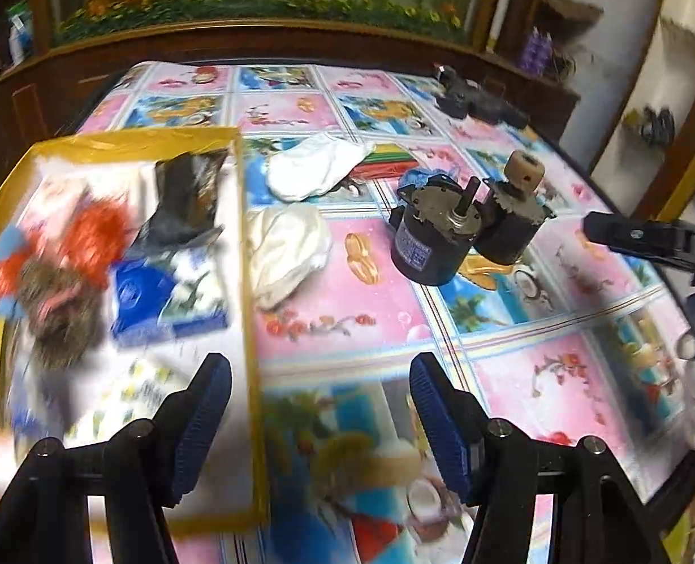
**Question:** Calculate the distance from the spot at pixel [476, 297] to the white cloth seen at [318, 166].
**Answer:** 17.9 centimetres.

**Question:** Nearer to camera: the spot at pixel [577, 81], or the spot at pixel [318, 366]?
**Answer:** The spot at pixel [318, 366].

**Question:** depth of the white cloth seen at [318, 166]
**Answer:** 30.3 centimetres.

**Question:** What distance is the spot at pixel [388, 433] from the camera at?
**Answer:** 18.9 centimetres.

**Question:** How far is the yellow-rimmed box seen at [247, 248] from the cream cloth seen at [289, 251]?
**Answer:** 2.6 centimetres.

